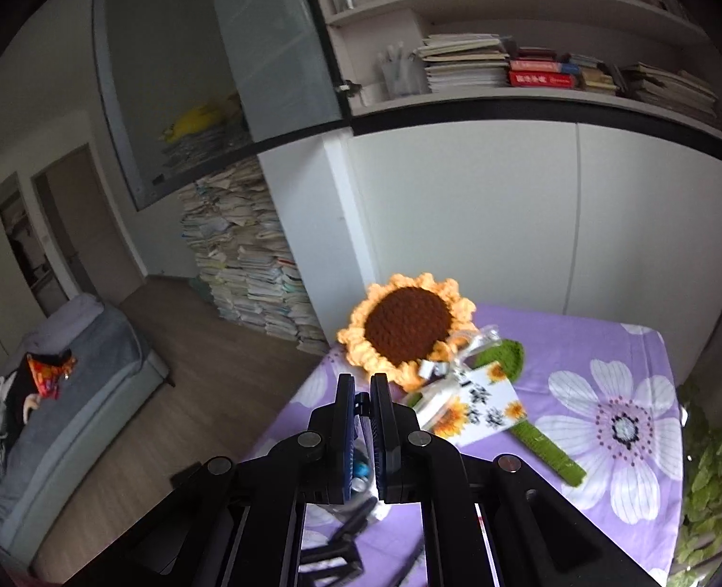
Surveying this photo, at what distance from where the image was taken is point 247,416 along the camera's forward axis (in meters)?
1.04

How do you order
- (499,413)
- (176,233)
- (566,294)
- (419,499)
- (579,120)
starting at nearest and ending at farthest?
(419,499) < (499,413) < (579,120) < (566,294) < (176,233)

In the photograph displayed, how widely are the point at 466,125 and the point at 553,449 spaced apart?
567 mm

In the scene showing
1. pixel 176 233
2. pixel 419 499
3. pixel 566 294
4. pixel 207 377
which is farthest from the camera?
pixel 176 233

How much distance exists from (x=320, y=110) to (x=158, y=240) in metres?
2.58

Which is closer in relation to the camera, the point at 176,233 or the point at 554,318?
the point at 554,318

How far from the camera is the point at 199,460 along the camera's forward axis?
34.47 inches

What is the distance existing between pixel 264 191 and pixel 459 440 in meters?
0.89

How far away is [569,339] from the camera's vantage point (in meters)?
0.37

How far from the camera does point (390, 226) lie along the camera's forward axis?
2.393ft

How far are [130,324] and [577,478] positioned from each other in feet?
5.21

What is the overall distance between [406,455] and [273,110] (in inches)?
22.40

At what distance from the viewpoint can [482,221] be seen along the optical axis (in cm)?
60.2

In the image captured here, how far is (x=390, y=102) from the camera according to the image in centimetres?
54.9

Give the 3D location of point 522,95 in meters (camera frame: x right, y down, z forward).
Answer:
(0.310, -0.386, 0.406)

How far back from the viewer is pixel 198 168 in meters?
0.36

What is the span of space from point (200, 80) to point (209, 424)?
1199 millimetres

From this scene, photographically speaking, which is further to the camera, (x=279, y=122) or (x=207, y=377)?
(x=207, y=377)

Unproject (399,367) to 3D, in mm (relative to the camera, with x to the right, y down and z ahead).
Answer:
(52, 100, 389)

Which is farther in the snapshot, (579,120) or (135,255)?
(135,255)

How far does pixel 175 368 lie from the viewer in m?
1.39

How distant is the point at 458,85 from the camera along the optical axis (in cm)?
48.7

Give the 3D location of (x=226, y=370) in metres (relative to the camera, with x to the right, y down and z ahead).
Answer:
(-0.664, 0.372, 1.298)
